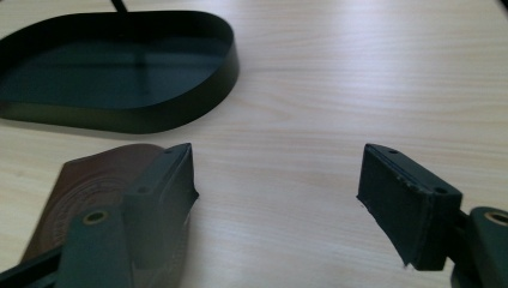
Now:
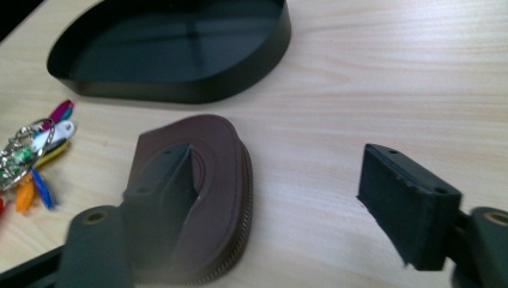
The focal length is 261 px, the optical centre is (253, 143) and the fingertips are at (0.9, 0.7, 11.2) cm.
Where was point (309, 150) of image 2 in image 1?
[250, 185]
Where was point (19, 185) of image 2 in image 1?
out of view
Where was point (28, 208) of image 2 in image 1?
out of view
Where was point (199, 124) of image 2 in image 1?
[137, 153]
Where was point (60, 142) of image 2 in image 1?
out of view
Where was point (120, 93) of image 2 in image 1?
[49, 117]
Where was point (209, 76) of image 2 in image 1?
[153, 104]
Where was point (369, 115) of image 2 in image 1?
[309, 152]
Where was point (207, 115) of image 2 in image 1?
[147, 145]
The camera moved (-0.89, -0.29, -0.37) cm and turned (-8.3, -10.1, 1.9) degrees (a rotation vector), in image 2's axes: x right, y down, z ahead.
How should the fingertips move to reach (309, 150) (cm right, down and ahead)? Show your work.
Same point in image 1: (250, 185)
Lens distortion: small
With the camera's turn undone = (250, 185) rotated by (8.3, 10.1, -1.9) degrees = (297, 146)
Disparity in x = 297 − 309 = -12 px
Pixels from centre = 297 − 253 = 44 px
Depth = (focal length × move right − pixels from centre × move ahead) / disparity = (261 × (-0.89) − 44 × (-0.37)) / (-12) = (-232.29 − (-16.28)) / (-12) = -216.01 / (-12) = 18.0 cm
Right of the camera = (x − centre x) × depth / focal length = (309 − 253) × 18.0 / 261 = 3.9 cm
Down from the camera = (y − centre y) × depth / focal length = (150 − 143) × 18.0 / 261 = 0.5 cm
Offset = (right, down, depth) − fingertips = (3.9, 0.5, 18.0) − (0.9, 0.7, 11.2) = (3.0, -0.2, 6.8) cm
Is that point where the fingertips would close? no
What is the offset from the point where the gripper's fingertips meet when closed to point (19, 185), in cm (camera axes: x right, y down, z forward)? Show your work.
Same point in image 1: out of view, so can't triangulate
Estimated depth ≈ 23.6 cm
Right of the camera = (x − centre x) × depth / focal length = (19 − 253) × 23.6 / 261 = -21.2 cm
Down from the camera = (y − centre y) × depth / focal length = (185 − 143) × 23.6 / 261 = 3.8 cm
Offset = (right, down, depth) − fingertips = (-21.2, 3.8, 23.6) − (0.9, 0.7, 11.2) = (-22.1, 3.1, 12.4) cm
Is that point where the fingertips would close? no
